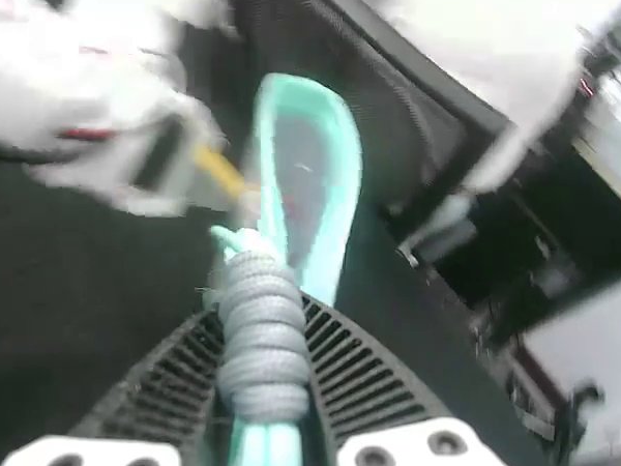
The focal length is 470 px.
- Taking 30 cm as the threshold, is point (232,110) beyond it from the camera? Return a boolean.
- true
